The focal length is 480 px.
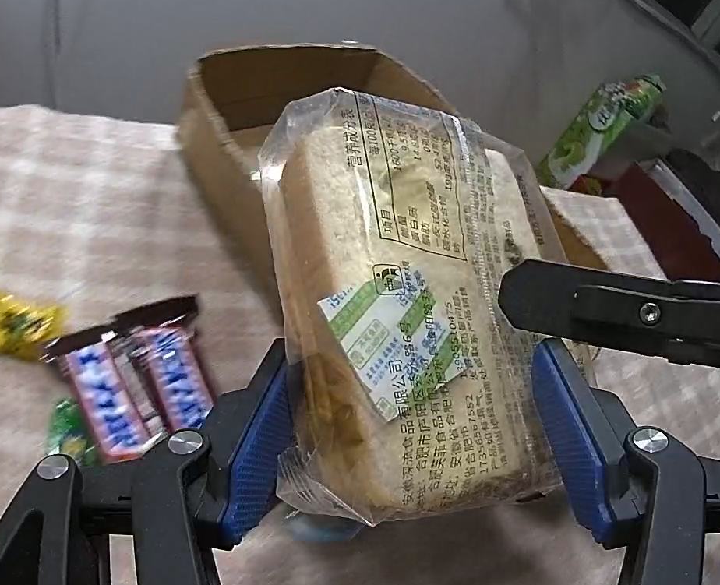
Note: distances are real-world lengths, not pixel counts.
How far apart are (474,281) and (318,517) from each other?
0.407 feet

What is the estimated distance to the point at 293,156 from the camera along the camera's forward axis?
11.8cm

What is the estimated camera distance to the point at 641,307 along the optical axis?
94 mm

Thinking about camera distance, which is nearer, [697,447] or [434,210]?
[434,210]

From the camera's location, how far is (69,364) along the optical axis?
0.544 feet

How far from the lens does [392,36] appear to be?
0.635 m

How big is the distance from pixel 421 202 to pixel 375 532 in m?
0.147

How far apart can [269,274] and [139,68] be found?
1.795ft

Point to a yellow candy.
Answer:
(14, 322)

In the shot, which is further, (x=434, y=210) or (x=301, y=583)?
(x=301, y=583)

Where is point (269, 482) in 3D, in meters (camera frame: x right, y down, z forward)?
(-0.019, 0.038, 0.089)

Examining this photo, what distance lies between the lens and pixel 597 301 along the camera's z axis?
0.335 feet

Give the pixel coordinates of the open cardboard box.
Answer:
[220, 127]

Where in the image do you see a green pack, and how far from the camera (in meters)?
(602,127), 0.788 meters

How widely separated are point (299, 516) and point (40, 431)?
0.368 ft

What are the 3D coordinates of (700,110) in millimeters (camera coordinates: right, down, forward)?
(809, -416, 874)

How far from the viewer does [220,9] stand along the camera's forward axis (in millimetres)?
549

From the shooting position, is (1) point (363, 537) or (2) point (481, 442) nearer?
(2) point (481, 442)

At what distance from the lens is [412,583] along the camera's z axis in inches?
7.04

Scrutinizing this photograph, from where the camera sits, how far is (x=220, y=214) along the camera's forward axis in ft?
0.825
